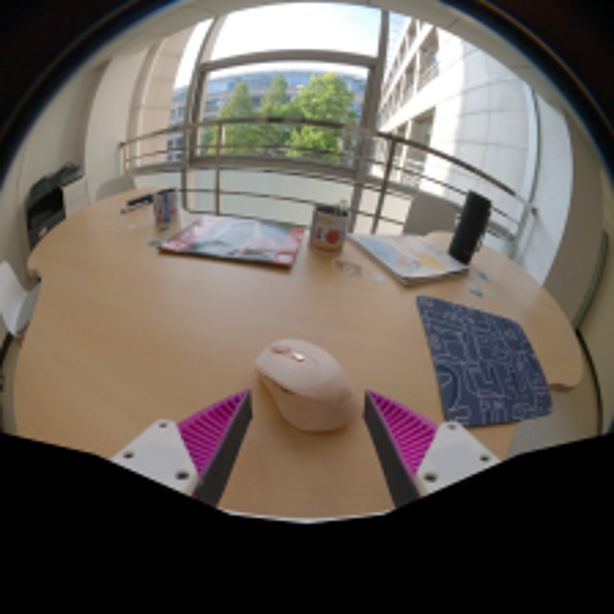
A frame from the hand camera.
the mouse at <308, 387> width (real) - 0.064 m
